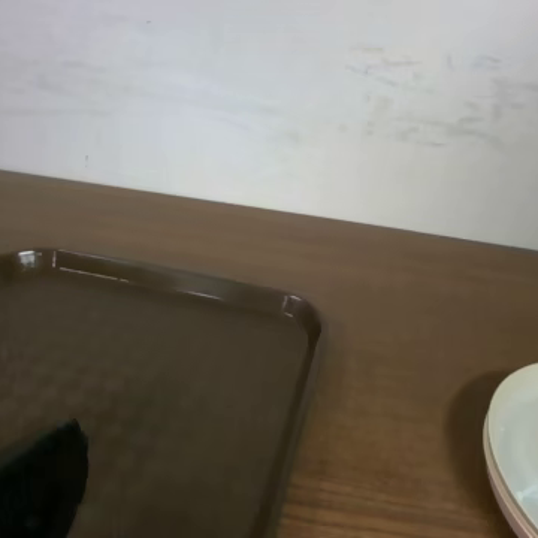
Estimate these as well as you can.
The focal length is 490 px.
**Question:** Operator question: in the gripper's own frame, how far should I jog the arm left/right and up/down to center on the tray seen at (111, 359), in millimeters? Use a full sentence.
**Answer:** It's 150 millimeters to the left and 137 millimeters down in the gripper's frame.

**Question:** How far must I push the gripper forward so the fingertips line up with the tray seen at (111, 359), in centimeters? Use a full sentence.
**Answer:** To be level with the tray seen at (111, 359), the gripper must still advance 22.0 centimeters.

